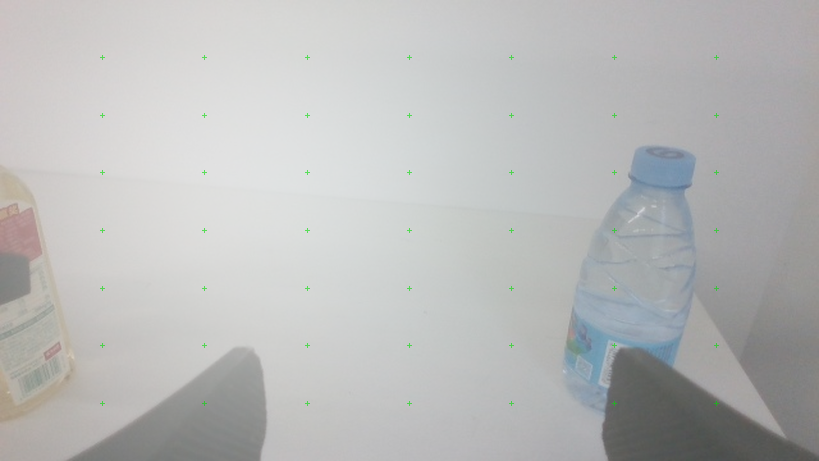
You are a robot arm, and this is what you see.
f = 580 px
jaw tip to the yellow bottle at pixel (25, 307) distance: 12.0 inches
